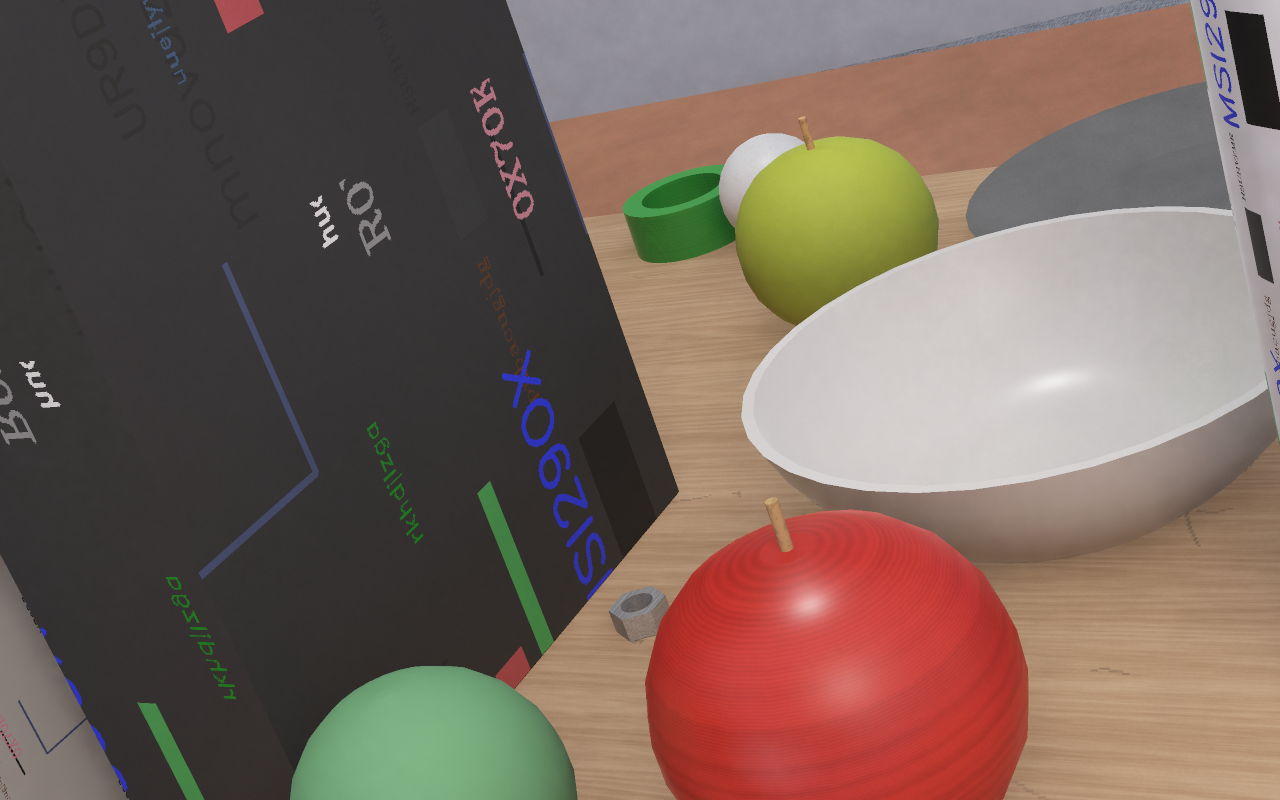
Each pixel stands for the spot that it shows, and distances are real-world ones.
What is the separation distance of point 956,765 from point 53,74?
0.678 ft

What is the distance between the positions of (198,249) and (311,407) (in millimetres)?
44

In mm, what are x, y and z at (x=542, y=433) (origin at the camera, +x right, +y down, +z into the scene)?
(-25, 8, 468)

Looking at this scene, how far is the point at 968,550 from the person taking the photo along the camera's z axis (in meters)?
0.408

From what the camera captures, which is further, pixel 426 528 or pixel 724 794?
pixel 426 528

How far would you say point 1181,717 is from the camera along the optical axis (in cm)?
36.5

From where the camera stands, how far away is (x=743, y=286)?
25.56 inches

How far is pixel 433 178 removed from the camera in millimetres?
437

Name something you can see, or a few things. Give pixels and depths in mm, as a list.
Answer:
- nut (639, 613): 454 mm

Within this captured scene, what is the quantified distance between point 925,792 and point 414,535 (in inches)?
5.94

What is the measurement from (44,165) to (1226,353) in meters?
0.284

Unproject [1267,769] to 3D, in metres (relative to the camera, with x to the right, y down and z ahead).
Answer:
(0.116, 0.068, 0.343)

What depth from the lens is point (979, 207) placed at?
605mm

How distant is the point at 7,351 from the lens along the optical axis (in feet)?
1.189

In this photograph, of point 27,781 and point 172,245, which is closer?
point 172,245

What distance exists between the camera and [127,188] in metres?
0.359

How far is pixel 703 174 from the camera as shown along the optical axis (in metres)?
0.717

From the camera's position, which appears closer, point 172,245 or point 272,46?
point 172,245
